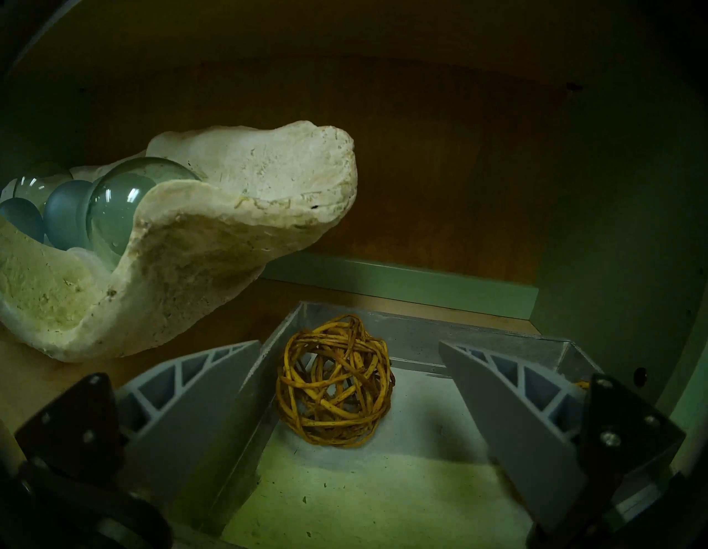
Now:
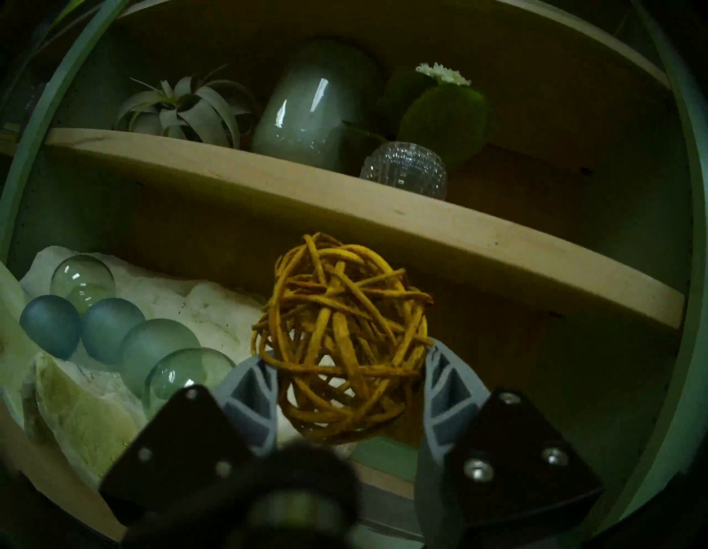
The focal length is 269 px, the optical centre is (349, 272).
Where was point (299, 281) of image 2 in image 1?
moved
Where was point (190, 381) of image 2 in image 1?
[132, 186]
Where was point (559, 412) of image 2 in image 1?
[604, 187]
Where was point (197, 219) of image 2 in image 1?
[143, 93]
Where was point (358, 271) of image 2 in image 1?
moved
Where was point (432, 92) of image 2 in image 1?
out of view
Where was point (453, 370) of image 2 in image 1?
on the gripper
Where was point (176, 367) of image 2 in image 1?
[113, 183]
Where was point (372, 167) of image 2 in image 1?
out of view
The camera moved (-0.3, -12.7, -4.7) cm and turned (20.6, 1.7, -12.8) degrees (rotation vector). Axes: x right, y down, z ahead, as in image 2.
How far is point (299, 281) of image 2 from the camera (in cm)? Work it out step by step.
Same point in image 1: it moved, so can't triangulate
Depth ≈ 10.8 cm
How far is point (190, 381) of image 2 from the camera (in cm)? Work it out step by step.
Same point in image 1: (132, 186)
Lens distortion: too large to triangulate
Depth ≈ 22.2 cm
